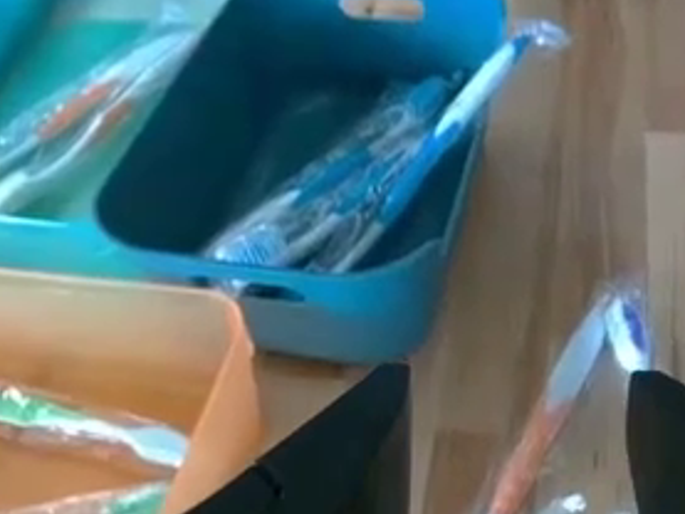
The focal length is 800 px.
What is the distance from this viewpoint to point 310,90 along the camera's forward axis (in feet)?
1.551

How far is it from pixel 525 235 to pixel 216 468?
190 mm

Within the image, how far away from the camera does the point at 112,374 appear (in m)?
0.370

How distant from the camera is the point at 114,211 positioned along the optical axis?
1.128 ft

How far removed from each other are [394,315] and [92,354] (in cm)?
14.0

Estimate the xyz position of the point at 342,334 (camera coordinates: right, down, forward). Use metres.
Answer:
(0.001, 0.032, 0.328)

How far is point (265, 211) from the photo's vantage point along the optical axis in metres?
0.363

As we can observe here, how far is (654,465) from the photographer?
89mm

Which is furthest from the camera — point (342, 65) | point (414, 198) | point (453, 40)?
point (342, 65)

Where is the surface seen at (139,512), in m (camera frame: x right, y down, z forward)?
(-0.076, 0.098, 0.314)

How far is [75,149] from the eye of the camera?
1.556 feet

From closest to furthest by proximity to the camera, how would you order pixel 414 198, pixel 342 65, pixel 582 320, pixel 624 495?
pixel 624 495 → pixel 582 320 → pixel 414 198 → pixel 342 65

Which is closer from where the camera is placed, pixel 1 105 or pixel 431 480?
pixel 431 480

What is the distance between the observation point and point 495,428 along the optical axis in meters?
0.325

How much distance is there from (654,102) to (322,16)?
19.3cm

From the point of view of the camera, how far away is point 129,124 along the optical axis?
48.9 centimetres

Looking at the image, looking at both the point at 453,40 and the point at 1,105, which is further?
the point at 1,105

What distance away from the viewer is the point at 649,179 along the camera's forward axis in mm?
403

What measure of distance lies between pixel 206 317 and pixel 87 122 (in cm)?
21.6

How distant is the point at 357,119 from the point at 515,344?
162 millimetres

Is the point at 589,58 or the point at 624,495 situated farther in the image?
the point at 589,58

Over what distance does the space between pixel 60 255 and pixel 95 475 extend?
0.312 ft

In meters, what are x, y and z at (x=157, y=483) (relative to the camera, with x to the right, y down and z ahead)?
(-0.072, 0.089, 0.325)
